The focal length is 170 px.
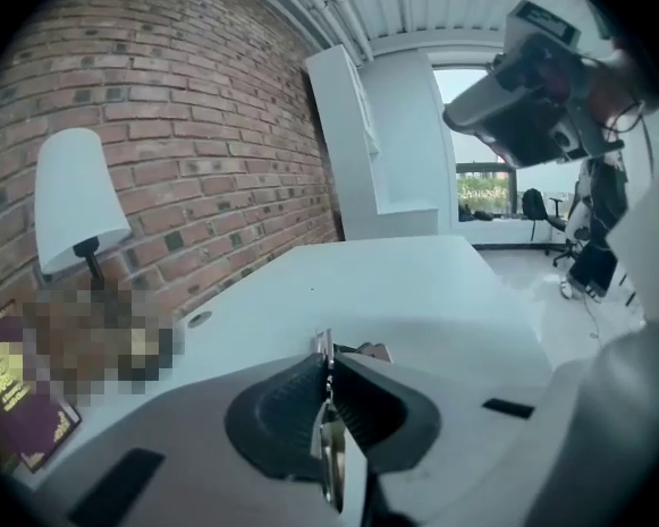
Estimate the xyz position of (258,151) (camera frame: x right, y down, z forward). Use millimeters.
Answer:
(-268, -431, 553)

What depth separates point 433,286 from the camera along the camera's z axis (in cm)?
25.8

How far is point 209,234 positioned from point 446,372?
1.815 feet

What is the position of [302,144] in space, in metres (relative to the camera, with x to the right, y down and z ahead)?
(-0.144, -0.656, 0.823)

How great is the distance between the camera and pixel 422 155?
64.61 inches

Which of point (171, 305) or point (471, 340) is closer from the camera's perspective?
point (471, 340)

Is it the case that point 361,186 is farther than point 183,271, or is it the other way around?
point 361,186

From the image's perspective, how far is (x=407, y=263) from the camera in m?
0.354

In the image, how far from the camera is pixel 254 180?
0.551 meters

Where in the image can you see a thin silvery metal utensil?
(330, 458)

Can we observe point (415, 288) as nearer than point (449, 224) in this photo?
Yes

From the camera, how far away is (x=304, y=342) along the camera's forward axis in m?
0.209

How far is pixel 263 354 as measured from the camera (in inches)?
7.82

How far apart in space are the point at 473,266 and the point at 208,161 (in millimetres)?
701

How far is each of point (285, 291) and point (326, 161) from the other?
3.529 ft

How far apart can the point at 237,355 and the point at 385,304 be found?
0.226 meters

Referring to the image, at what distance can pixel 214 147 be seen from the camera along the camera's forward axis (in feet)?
1.302

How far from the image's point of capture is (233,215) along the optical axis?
47.6cm
